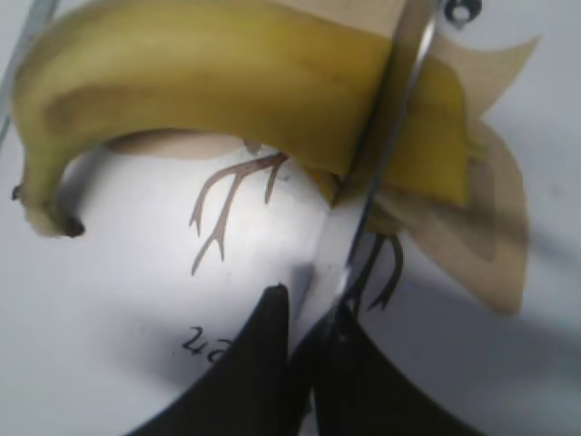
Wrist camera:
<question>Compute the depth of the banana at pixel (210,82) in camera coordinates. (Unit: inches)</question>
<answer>Roughly 4.2 inches from the viewpoint.</answer>
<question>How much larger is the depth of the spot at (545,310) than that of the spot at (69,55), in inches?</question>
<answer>The gap is 1.3 inches.</answer>
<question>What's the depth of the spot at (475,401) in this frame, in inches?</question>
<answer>I'd say 5.6 inches.</answer>
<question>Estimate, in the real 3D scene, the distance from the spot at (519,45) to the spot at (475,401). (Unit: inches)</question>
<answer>About 4.4 inches, straight-line.</answer>
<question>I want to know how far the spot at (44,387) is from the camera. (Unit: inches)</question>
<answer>Depth: 6.0 inches.</answer>
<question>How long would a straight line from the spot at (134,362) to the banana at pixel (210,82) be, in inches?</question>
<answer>It comes to 3.8 inches.</answer>
